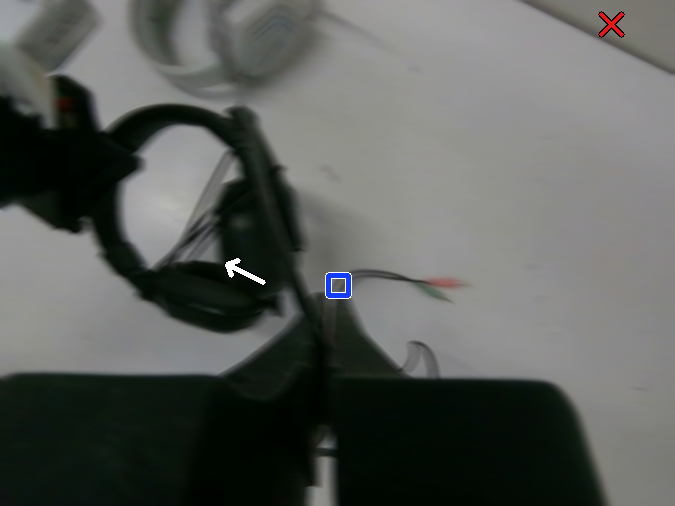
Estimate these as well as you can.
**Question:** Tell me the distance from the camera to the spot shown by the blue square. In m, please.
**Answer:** Its depth is about 0.475 meters.

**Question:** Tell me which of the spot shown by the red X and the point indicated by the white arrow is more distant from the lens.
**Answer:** Looks like the spot shown by the red X.

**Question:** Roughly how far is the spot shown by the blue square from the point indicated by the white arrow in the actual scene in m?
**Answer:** That's roughly 0.192 meters.

